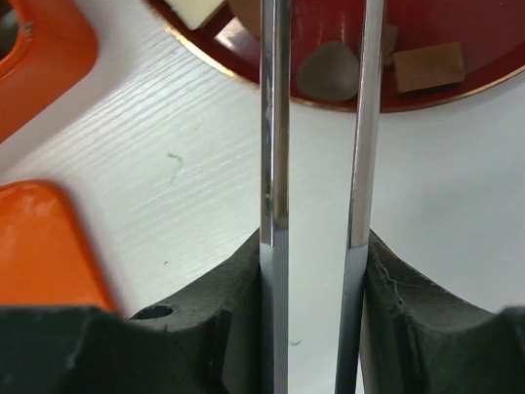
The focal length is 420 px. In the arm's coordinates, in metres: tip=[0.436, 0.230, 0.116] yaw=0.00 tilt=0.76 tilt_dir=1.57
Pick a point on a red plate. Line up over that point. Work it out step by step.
Red plate: pixel (504, 1)
Going straight down, the gripper lands at: (315, 189)
Gap right in the image ≈ 0.105 m
Gap up in the image ≈ 0.107 m
Image right, in the arm's axes = (cos(yaw), sin(yaw)) = (cos(0.00), sin(0.00)) = (1.000, 0.000)
Image up, in the arm's axes = (-sin(yaw), cos(yaw)) = (0.000, 1.000)
Move = gap right · image right + gap up · image up = 0.105 · (1.000, 0.000) + 0.107 · (0.000, 1.000) = (0.105, 0.107) m
New position = tip + move = (0.436, 0.230) + (0.105, 0.107) = (0.541, 0.337) m
Distance to move = √(0.105² + 0.107²) = 0.150 m
Already lined up (within 0.02 m)? 0.150 ≥ 0.02, so no
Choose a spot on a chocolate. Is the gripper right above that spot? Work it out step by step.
Chocolate: pixel (427, 65)
Going straight down, the gripper lands at: (315, 189)
Gap right in the image ≈ 0.060 m
Gap up in the image ≈ 0.070 m
Image right, in the arm's axes = (cos(yaw), sin(yaw)) = (cos(0.00), sin(0.00)) = (1.000, 0.000)
Image up, in the arm's axes = (-sin(yaw), cos(yaw)) = (0.000, 1.000)
Move = gap right · image right + gap up · image up = 0.060 · (1.000, 0.000) + 0.070 · (0.000, 1.000) = (0.060, 0.070) m
New position = tip + move = (0.436, 0.230) + (0.060, 0.070) = (0.496, 0.300) m
Distance to move = √(0.060² + 0.070²) = 0.092 m
Lined up (within 0.02 m)? 0.092 ≥ 0.02, so no
